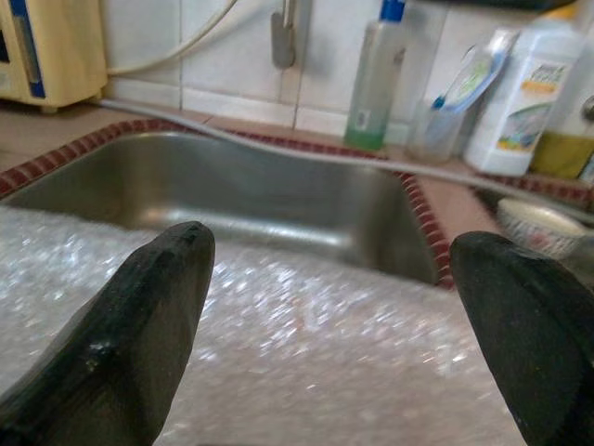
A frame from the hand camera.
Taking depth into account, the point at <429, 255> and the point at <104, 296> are 32.4 centimetres apart.
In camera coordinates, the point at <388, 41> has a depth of 47.6 centimetres.
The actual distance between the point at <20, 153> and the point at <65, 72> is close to 14.1 centimetres.
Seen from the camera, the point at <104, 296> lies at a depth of 6.4 centimetres.
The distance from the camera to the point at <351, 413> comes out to 15.3 centimetres.
